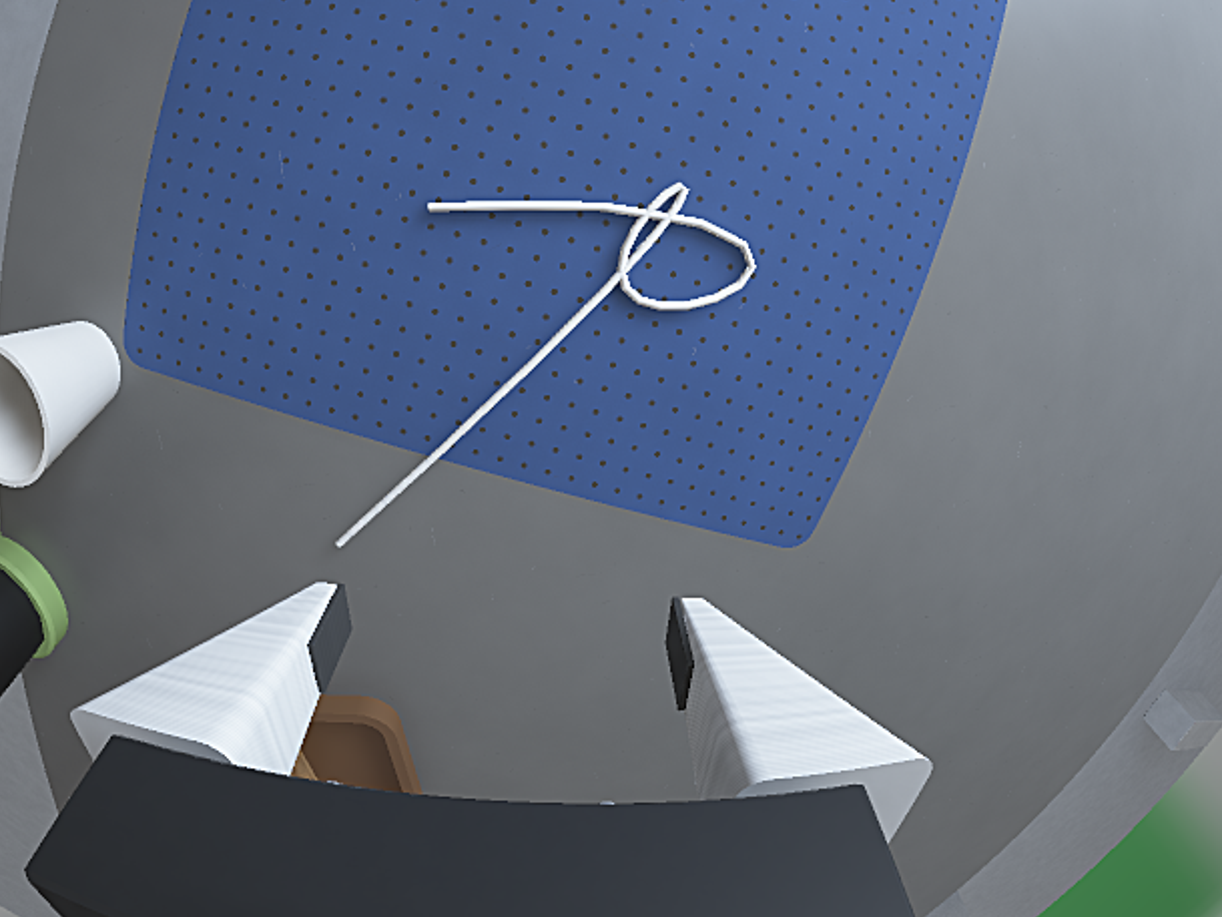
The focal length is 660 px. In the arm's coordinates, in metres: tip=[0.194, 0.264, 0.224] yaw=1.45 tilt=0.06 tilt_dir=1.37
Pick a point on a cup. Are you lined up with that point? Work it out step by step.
Cup: at (9, 408)
Going straight down, the gripper lands at: (514, 370)
Gap right in the image ≈ -0.249 m
Gap up in the image ≈ -0.006 m
Image right, in the arm's axes = (cos(yaw), sin(yaw)) = (cos(1.45), sin(1.45)) = (0.121, 0.993)
Image up, in the arm's axes = (-sin(yaw), cos(yaw)) = (-0.993, 0.121)
Move = gap right × image right + gap up × image up = -0.249 × (0.121, 0.993) + (-0.006) × (-0.993, 0.121) = (-0.024, -0.248) m
New position = tip + move = (0.194, 0.264) + (-0.024, -0.248) = (0.170, 0.016) m
Distance to move = √((-0.024)² + (-0.248)²) = 0.249 m
Lined up (within 0.02 m)? 0.249 ≥ 0.02, so no
